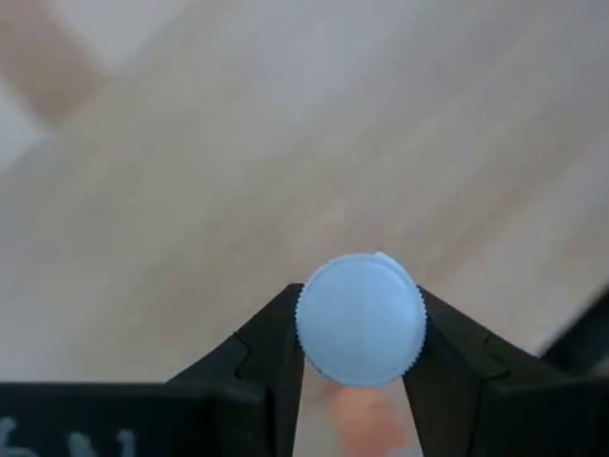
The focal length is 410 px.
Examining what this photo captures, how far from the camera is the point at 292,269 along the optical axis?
160 mm

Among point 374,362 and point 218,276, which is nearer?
point 374,362

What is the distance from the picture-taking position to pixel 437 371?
79 millimetres

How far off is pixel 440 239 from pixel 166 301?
0.359 feet

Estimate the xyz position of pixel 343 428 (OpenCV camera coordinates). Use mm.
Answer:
(15, 78, 161)

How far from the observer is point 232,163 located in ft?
0.506

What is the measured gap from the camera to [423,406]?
86 mm

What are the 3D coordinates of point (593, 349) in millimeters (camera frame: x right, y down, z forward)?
(130, 55, 184)

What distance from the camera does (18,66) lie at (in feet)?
0.602

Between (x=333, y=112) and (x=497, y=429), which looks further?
(x=333, y=112)

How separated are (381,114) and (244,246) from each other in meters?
0.073

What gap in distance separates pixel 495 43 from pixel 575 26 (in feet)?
0.119

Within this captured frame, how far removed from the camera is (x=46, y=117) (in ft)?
0.612

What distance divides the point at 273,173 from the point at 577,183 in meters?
0.127

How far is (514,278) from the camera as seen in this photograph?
170mm

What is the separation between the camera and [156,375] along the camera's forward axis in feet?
0.515

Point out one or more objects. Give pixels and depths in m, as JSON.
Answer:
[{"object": "white cap", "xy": [360, 319], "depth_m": 0.079}]
